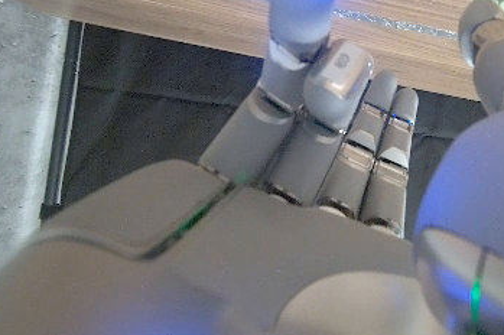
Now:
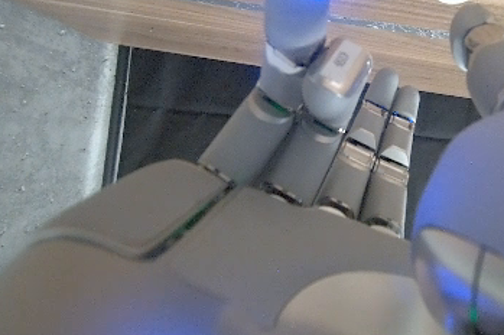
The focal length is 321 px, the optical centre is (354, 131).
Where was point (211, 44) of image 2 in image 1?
[170, 23]
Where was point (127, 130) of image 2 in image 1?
[78, 112]
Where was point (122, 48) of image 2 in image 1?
[73, 23]
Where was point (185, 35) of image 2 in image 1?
[141, 12]
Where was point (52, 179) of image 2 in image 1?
out of view
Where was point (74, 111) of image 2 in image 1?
[15, 90]
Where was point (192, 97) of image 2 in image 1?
[151, 80]
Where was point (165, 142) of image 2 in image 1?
[120, 126]
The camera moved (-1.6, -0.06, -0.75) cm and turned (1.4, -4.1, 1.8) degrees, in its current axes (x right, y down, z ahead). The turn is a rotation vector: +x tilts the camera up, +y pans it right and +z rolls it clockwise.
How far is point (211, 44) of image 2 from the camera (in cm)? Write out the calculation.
In image 1: (170, 23)
Lens distortion: small, but non-square pixels can throw off triangulation
Estimated depth ≈ 48.3 cm
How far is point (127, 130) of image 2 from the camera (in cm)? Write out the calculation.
In image 1: (78, 112)
Lens distortion: small
Without the rotation = (78, 112) rotated by (-1.4, 4.1, -1.8) degrees = (116, 129)
Disparity in x = 116 - 127 = -11 px
Pixels from centre = 116 - 354 = -238 px
Depth = (focal length · move right - pixels from centre · move ahead) / disparity = (321 · (-1.6) - (-238) · (-0.75)) / (-11) = (-513.6 - 178.5) / (-11) = -692.1 / (-11) = 62.9 cm
